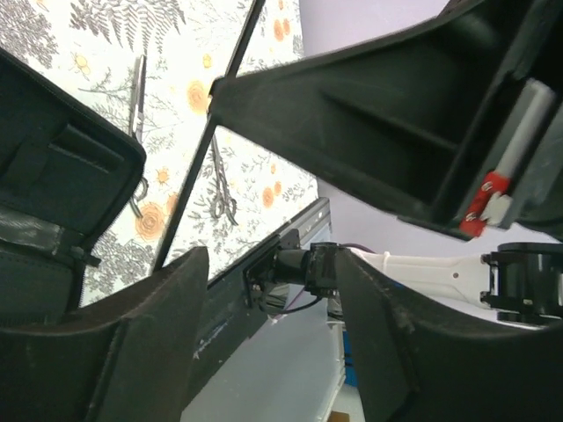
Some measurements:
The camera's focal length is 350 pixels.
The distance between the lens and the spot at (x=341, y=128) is 0.114 m.
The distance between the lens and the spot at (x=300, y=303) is 0.728 m.
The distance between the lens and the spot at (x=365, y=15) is 0.675 m.
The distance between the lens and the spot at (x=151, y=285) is 0.098 m.
